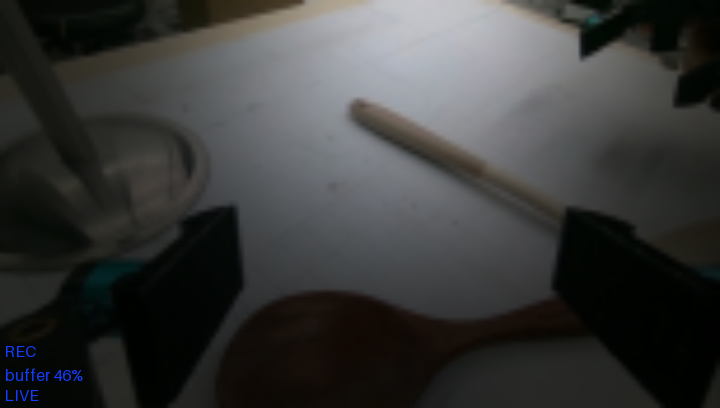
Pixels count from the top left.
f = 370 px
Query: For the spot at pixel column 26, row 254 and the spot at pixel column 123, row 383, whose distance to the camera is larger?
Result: The spot at pixel column 26, row 254
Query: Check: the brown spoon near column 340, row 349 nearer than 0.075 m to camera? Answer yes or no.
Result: No
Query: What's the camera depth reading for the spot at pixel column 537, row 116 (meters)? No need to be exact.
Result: 0.36 m
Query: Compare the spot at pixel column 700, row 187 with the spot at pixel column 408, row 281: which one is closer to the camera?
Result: The spot at pixel column 408, row 281
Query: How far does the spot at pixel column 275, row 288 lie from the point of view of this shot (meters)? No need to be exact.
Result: 0.20 m
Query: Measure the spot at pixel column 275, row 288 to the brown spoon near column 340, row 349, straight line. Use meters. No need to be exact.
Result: 0.05 m
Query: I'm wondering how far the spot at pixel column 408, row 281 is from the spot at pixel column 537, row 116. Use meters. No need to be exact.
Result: 0.25 m
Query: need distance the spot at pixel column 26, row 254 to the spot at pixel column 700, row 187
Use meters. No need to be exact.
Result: 0.48 m
